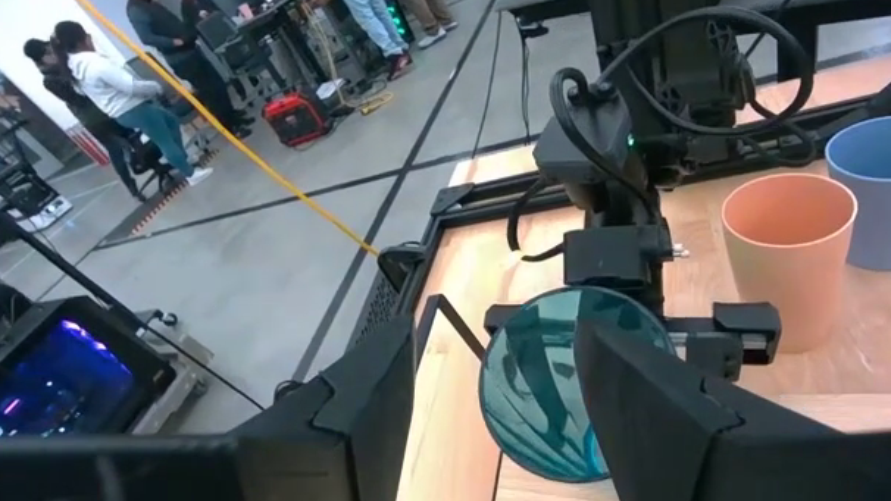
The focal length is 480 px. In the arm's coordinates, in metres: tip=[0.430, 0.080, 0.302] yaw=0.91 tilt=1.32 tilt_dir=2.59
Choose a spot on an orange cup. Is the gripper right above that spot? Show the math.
Orange cup: pixel (788, 212)
Spot straight below the gripper: below the picture
Offset right in the picture ≈ 0.185 m
Offset up in the picture ≈ 0.238 m
Picture right, in the arm's axes = (cos(yaw), sin(yaw)) = (cos(0.91), sin(0.91)) = (0.614, 0.790)
Picture up, in the arm's axes = (-sin(yaw), cos(yaw)) = (-0.790, 0.614)
Move = offset right × picture right + offset up × picture up = 0.185 × (0.614, 0.790) + 0.238 × (-0.790, 0.614) = (-0.074, 0.292) m
Goal = tip + move = (0.430, 0.080) + (-0.074, 0.292) = (0.356, 0.372) m
Length of the move = √((-0.074)² + 0.292²) = 0.301 m
Lined up (within 0.02 m)? 0.301 ≥ 0.02, so no
